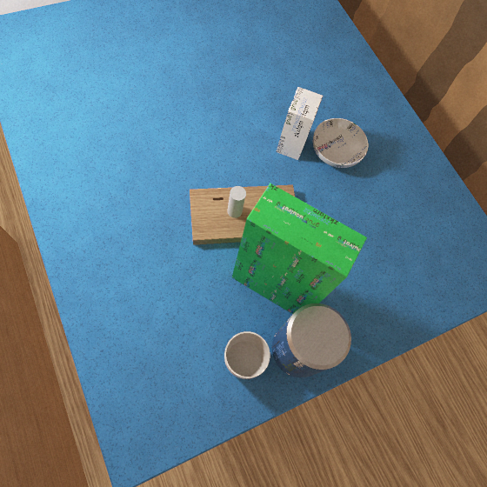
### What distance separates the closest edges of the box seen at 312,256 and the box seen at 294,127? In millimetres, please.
about 177 millimetres

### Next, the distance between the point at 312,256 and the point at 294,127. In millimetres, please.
about 276 millimetres

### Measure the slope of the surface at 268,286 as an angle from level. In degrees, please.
about 90 degrees

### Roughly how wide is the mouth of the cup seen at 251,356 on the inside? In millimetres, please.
about 53 millimetres

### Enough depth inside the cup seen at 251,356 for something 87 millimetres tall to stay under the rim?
no

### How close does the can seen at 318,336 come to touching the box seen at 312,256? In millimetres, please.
about 4 millimetres

